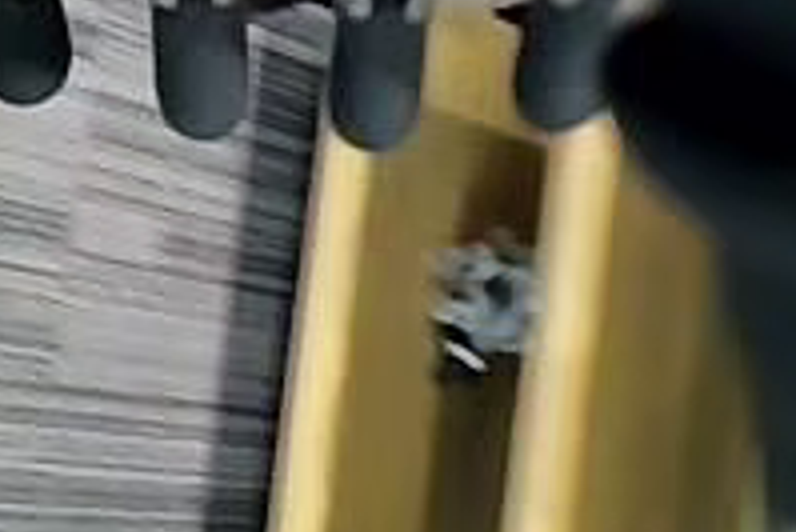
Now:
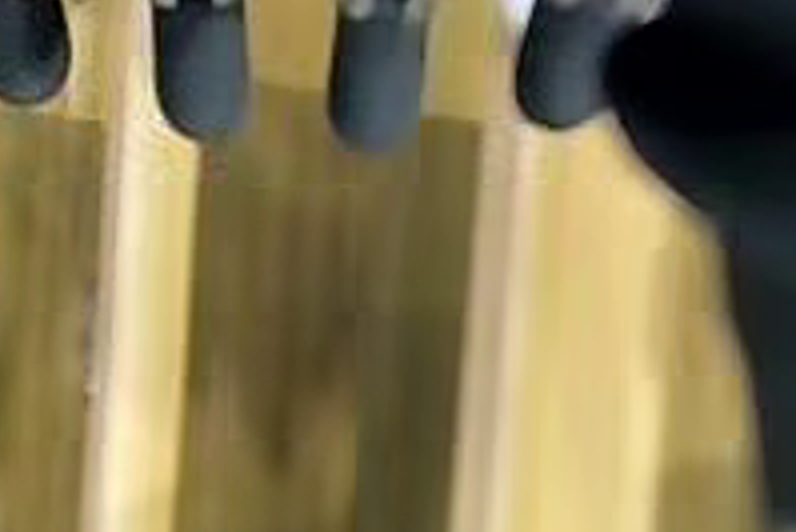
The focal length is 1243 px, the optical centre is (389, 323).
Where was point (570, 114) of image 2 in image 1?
on the gripper
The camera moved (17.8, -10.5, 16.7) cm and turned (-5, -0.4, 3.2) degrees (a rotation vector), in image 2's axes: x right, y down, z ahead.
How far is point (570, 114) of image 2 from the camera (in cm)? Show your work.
Same point in image 1: it moves with the camera, so can't triangulate
Estimated depth ~ 13.6 cm
